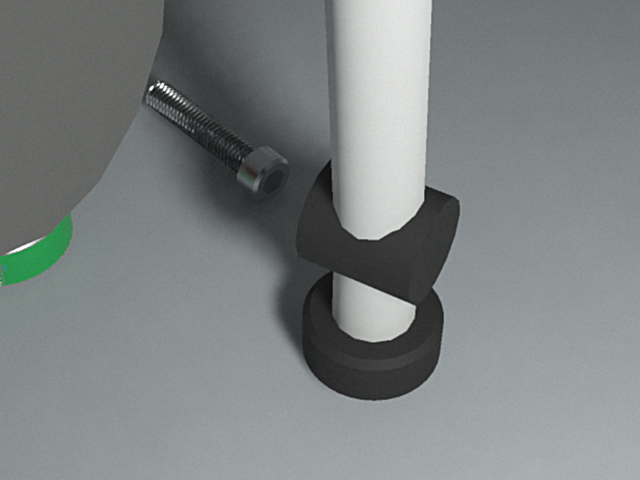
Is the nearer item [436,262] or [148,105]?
[436,262]

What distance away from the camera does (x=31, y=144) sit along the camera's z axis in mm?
197

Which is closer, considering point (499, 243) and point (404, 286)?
point (404, 286)

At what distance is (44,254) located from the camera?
2.616 ft

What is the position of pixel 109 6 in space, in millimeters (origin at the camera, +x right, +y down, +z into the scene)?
(-31, -34, 202)

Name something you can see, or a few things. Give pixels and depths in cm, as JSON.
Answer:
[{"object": "bolt", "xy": [222, 142], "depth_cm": 85.5}]

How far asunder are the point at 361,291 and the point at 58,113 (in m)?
0.51

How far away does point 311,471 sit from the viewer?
28.35 inches

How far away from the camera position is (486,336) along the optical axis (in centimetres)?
78.3

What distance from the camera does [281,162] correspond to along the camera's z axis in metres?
0.84

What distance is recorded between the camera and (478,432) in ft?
2.42

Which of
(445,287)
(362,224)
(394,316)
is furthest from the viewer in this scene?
(445,287)

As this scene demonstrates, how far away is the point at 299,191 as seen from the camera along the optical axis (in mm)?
860

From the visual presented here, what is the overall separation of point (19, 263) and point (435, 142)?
0.914 feet

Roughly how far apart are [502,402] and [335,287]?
115 millimetres

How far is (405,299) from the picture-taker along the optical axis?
2.245 feet

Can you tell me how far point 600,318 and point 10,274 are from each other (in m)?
0.34

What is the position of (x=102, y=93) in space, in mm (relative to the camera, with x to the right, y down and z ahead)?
(-33, -22, 210)
